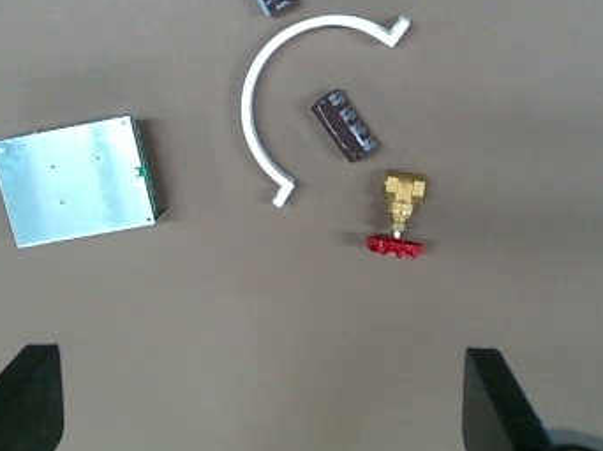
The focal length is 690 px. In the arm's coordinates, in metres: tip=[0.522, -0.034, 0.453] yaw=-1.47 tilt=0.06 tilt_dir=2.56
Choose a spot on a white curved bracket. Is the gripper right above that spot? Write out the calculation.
White curved bracket: pixel (332, 22)
Where the gripper would land: (312, 129)
Gap right in the picture ≈ 0.020 m
Gap up in the picture ≈ 0.096 m
Picture right, in the arm's axes = (cos(yaw), sin(yaw)) = (cos(-1.47), sin(-1.47)) = (0.101, -0.995)
Picture up, in the arm's axes = (-sin(yaw), cos(yaw)) = (0.995, 0.101)
Move = gap right × picture right + gap up × picture up = 0.020 × (0.101, -0.995) + 0.096 × (0.995, 0.101) = (0.098, -0.010) m
Goal = tip + move = (0.522, -0.034) + (0.098, -0.010) = (0.620, -0.044) m
Distance to move = √(0.098² + (-0.010)²) = 0.099 m
Lined up (within 0.02 m)? 0.099 ≥ 0.02, so no
